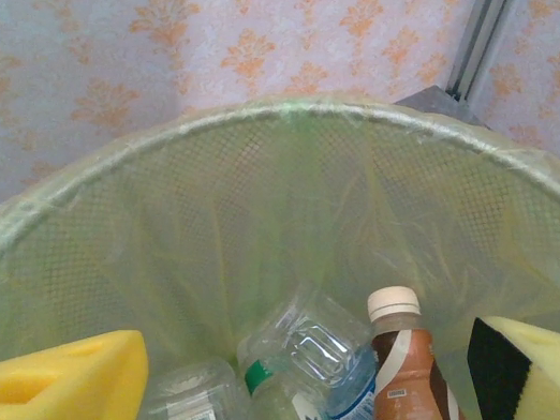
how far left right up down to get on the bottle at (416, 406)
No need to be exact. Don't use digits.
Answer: six centimetres right / thirteen centimetres down
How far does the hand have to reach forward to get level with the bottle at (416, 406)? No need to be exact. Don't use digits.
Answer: eight centimetres
